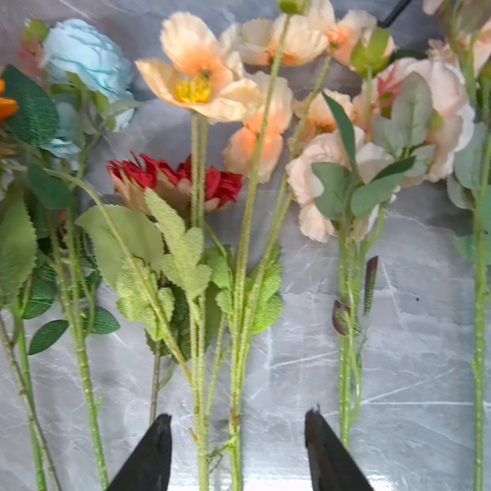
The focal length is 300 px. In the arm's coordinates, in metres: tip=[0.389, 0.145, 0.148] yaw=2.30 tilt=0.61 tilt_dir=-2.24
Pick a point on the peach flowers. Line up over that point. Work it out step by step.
Peach flowers: at (199, 79)
Where the gripper would land: (263, 357)
Gap right in the picture ≈ -0.033 m
Gap up in the picture ≈ 0.160 m
Picture right, in the arm's axes = (cos(yaw), sin(yaw)) = (cos(2.30), sin(2.30)) = (-0.666, 0.746)
Picture up, in the arm's axes = (-sin(yaw), cos(yaw)) = (-0.746, -0.666)
Move = gap right * picture right + gap up * picture up = -0.033 * (-0.666, 0.746) + 0.160 * (-0.746, -0.666) = (-0.097, -0.131) m
Goal = tip + move = (0.389, 0.145) + (-0.097, -0.131) = (0.292, 0.014) m
Length of the move = sqrt((-0.097)^2 + (-0.131)^2) = 0.163 m
Already lined up (within 0.02 m)? 0.163 >= 0.02, so no
